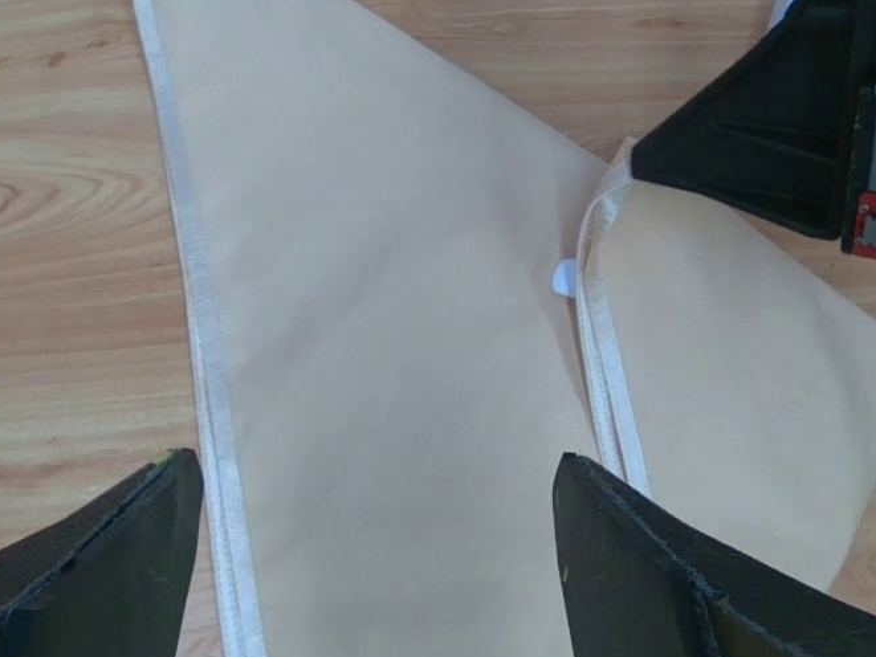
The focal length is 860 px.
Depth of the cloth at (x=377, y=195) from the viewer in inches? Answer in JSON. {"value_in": 15.5}
